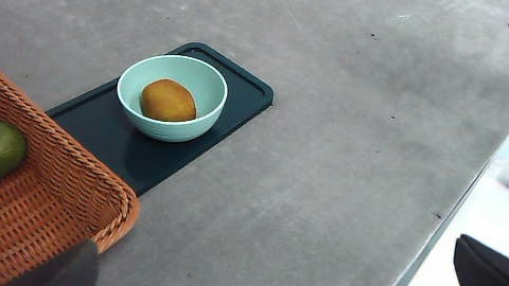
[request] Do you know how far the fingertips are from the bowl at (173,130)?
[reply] I estimate 41.3 cm.
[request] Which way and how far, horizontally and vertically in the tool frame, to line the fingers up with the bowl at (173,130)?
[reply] You'd move 11.4 cm left and 10.6 cm down.
